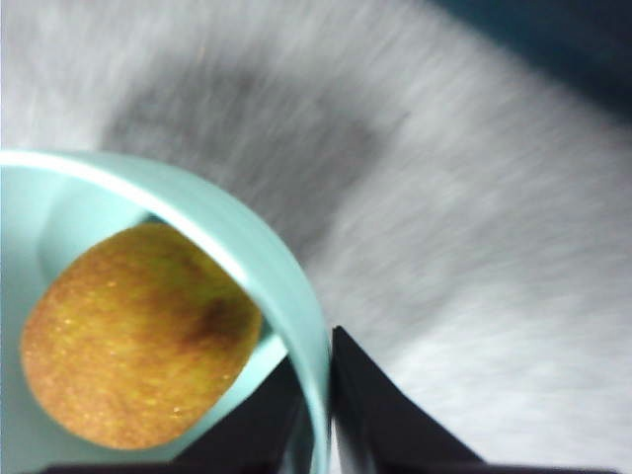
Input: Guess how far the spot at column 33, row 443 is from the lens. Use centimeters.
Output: 13
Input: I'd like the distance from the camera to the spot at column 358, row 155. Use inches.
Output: 5
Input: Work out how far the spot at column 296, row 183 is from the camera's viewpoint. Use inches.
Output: 5
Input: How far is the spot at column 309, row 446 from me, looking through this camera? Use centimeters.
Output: 10
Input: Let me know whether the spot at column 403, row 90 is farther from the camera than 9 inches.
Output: No
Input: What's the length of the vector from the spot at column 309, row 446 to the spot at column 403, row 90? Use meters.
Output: 0.09
